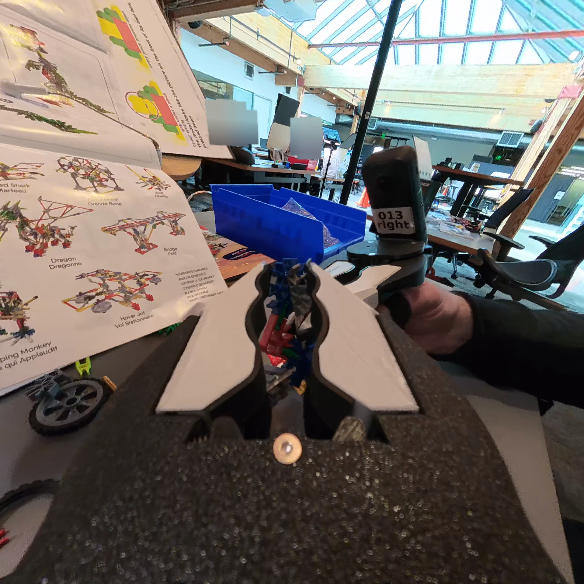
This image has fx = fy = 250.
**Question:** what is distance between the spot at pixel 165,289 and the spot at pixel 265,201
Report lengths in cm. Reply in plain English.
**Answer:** The direct distance between the spot at pixel 165,289 and the spot at pixel 265,201 works out to 56 cm.

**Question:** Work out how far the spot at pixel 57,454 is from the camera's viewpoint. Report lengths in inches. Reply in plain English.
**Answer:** The z-distance from the camera to the spot at pixel 57,454 is 6 in.

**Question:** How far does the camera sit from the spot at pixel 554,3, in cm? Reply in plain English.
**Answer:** The spot at pixel 554,3 sits 334 cm from the camera.

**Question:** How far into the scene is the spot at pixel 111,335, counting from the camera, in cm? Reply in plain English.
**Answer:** The distance between the lens and the spot at pixel 111,335 is 14 cm.

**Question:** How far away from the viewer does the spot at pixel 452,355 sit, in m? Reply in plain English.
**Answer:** Measured from the camera, the spot at pixel 452,355 is 0.28 m away.

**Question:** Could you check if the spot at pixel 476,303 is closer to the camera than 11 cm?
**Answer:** No.

